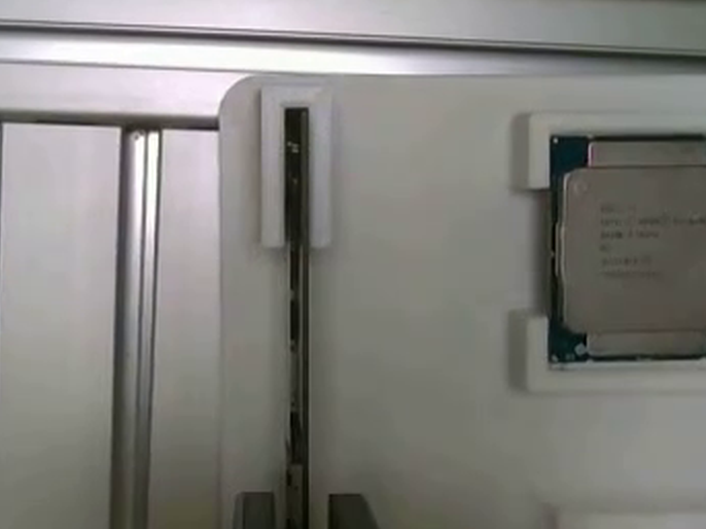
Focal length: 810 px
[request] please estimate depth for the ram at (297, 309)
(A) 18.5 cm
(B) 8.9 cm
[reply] A
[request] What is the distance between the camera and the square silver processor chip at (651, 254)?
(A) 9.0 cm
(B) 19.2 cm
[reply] B
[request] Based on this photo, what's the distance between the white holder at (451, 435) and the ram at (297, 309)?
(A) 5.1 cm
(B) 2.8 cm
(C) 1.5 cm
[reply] A
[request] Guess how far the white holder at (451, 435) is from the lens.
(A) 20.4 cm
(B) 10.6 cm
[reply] A
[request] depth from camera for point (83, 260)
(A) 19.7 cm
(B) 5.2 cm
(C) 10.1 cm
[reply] A
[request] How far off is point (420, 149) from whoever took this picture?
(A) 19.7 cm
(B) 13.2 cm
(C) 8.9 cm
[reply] A
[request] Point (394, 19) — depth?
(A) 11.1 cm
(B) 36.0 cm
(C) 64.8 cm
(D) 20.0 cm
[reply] D
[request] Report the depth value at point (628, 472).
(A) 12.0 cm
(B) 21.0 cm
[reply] B
